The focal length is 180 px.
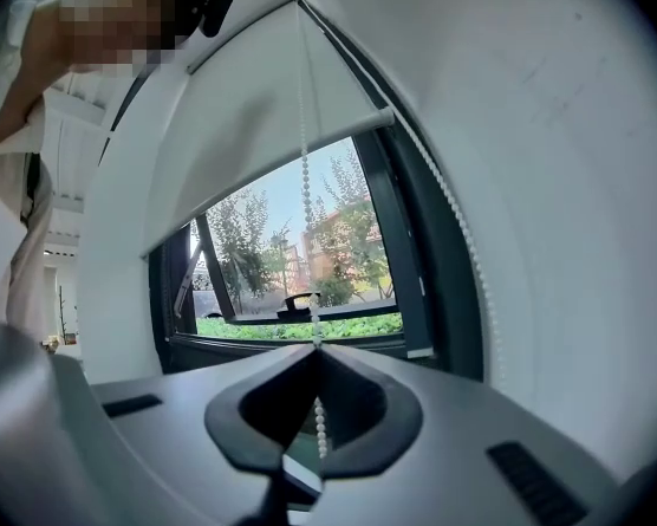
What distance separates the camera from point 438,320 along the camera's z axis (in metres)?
0.187

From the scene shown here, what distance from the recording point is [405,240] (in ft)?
0.702

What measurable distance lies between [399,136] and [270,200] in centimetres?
44.8

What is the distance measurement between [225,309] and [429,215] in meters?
0.729

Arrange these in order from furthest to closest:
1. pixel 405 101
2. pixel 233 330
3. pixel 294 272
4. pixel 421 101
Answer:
pixel 233 330 → pixel 294 272 → pixel 405 101 → pixel 421 101

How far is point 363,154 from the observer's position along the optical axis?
0.789 feet

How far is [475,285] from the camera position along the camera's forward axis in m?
0.151

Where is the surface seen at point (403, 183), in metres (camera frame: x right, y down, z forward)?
(0.099, -0.103, 0.213)

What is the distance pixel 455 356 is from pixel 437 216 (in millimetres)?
145

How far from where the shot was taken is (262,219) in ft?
1.801

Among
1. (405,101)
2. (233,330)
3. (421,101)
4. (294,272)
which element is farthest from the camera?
(233,330)

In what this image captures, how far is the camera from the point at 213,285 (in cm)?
61.6

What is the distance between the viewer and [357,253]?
1.520 feet

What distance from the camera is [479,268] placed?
0.461ft

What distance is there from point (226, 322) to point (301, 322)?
1.116ft

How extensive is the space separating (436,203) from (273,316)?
55.8 centimetres

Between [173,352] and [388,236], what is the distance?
681 mm

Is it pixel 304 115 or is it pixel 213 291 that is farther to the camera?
pixel 213 291

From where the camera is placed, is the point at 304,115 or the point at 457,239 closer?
the point at 457,239

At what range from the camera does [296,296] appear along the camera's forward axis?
1.762 feet

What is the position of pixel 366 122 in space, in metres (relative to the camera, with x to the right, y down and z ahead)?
(0.049, -0.171, 0.181)

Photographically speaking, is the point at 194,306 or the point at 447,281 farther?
the point at 194,306

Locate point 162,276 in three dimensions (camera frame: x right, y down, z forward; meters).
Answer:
(-0.541, 0.048, 0.450)
